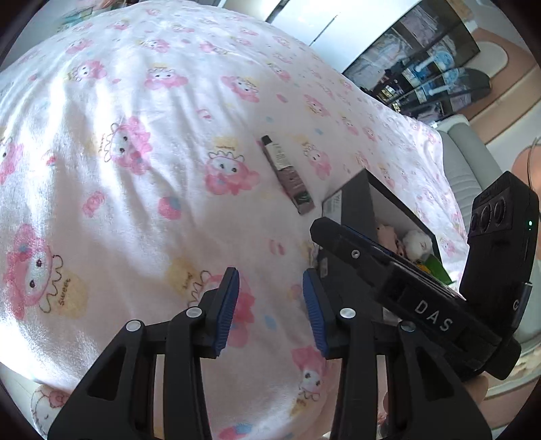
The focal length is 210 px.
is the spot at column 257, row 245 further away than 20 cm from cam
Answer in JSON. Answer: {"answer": true}
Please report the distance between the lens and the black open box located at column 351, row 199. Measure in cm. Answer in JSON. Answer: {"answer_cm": 29.8}
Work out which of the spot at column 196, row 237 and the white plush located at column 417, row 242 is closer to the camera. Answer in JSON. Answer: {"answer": "spot at column 196, row 237"}
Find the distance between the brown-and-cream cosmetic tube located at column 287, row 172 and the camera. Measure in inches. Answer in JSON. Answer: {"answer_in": 12.8}
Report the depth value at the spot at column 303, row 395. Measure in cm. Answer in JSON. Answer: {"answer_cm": 17.2}
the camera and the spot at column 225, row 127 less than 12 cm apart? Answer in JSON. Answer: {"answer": false}
